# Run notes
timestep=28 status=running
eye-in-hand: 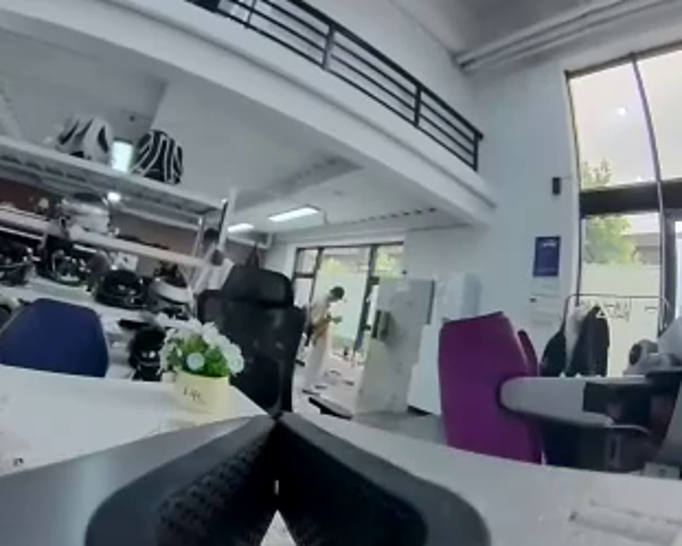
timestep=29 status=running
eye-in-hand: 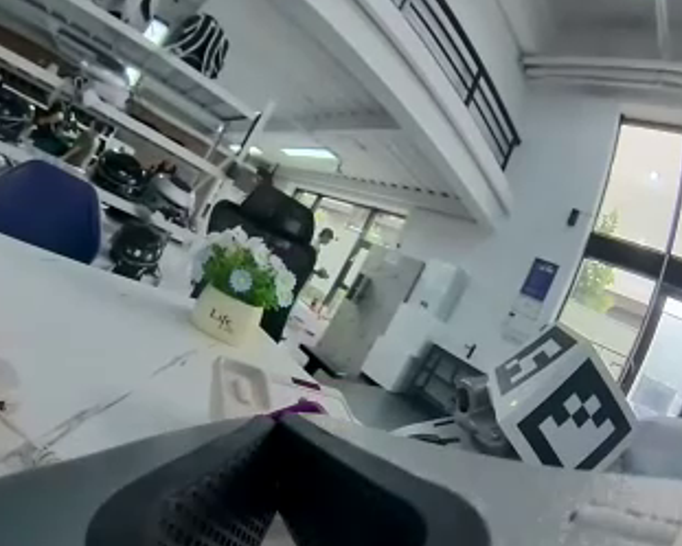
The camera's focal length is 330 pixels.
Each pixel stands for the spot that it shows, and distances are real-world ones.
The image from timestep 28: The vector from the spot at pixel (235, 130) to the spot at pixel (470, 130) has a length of 3.00 m.
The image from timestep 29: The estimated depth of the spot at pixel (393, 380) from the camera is 3.71 m.
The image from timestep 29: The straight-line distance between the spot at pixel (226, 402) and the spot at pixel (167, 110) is 6.10 m.
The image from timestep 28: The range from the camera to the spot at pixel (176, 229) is 5.53 m.
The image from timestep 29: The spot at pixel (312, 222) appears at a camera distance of 1.41 m.
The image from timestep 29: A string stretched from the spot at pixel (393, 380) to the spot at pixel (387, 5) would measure 3.53 m.
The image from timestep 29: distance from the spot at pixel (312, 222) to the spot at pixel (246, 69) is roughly 2.82 m
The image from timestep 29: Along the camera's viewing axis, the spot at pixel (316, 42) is 2.39 m out.
